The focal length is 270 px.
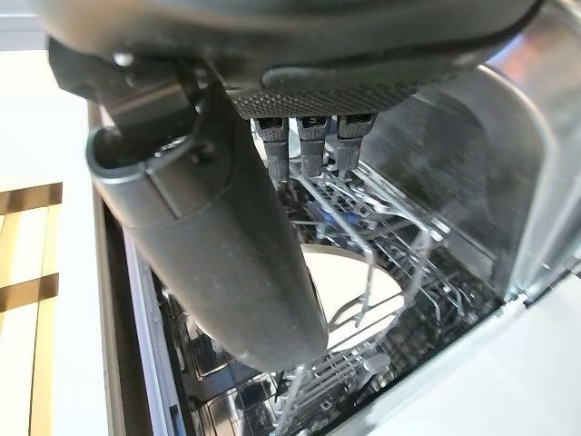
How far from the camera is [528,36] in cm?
10.4

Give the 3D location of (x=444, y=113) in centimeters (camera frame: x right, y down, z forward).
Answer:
(9.6, -7.0, 17.1)

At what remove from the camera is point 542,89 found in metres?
0.12

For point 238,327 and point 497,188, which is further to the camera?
point 497,188

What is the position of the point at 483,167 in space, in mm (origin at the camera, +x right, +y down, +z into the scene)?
(130, -40, 185)

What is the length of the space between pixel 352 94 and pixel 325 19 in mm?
20

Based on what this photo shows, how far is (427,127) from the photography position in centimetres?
19.3

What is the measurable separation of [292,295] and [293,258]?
11mm

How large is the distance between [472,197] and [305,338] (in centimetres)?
20.1

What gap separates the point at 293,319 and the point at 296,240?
24mm

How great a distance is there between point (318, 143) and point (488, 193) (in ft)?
0.49

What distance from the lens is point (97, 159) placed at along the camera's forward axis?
0.161ft

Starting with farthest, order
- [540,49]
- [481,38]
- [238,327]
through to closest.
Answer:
[540,49] → [238,327] → [481,38]

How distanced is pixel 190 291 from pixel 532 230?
266 mm

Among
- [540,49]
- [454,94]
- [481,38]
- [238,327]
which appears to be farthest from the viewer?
[454,94]

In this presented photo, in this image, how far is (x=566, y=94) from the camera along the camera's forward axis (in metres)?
0.12

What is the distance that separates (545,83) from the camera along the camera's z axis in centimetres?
12.0

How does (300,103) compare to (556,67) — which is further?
(556,67)

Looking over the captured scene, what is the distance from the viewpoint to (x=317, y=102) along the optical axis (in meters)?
0.07

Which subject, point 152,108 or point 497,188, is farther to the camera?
point 497,188

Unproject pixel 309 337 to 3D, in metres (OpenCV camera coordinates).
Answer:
(0.006, 0.036, 0.089)

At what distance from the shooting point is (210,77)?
0.05 m

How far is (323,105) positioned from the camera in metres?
0.07
